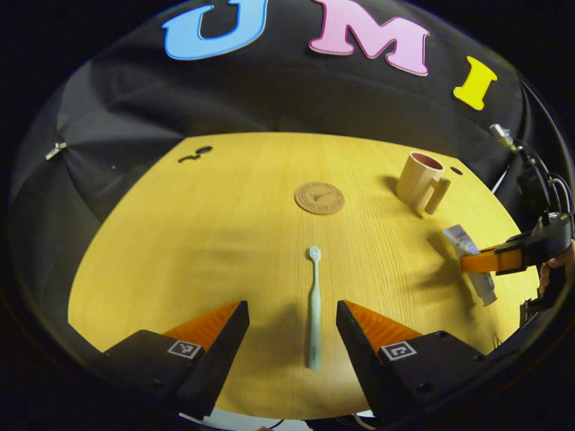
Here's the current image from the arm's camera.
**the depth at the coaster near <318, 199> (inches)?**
13.3 inches

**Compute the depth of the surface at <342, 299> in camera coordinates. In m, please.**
0.202 metres

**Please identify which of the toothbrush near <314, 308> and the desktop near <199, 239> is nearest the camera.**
the toothbrush

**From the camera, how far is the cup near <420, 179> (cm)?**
28.9 centimetres

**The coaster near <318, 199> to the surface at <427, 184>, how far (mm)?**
215 millimetres

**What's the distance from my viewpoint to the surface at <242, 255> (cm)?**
24.8 centimetres

